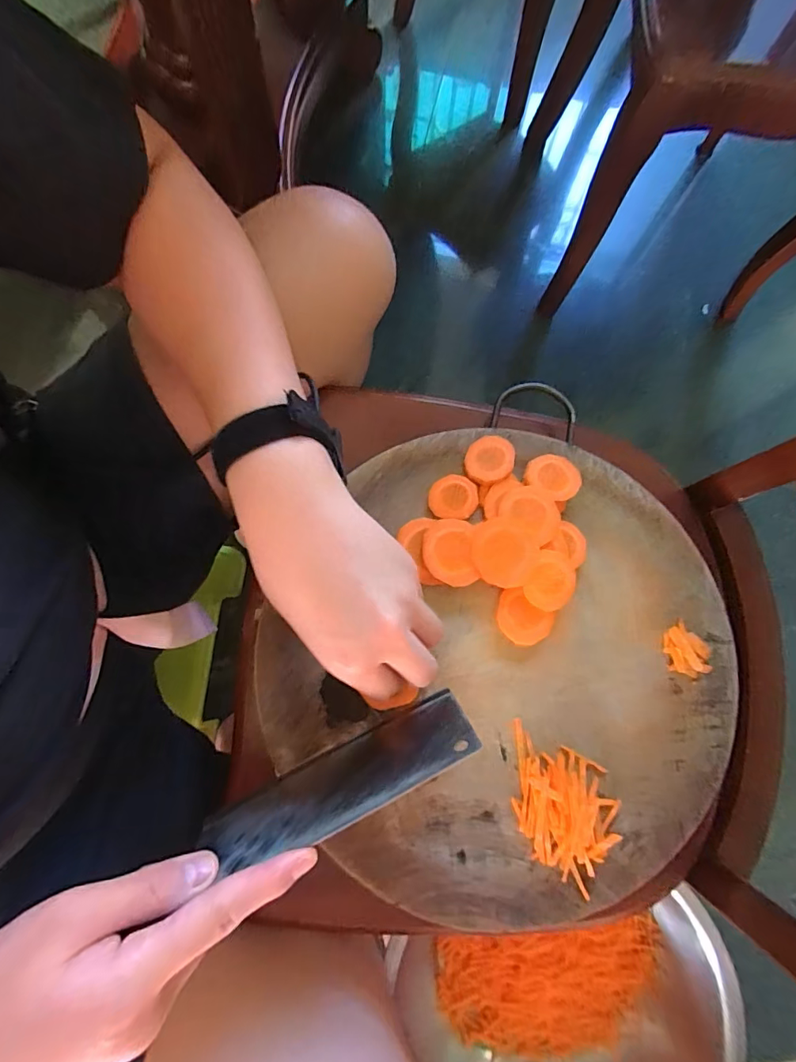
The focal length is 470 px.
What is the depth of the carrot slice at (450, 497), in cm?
35.7
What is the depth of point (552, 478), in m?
0.35
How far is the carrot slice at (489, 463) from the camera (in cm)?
36.2
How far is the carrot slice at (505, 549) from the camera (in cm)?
33.9
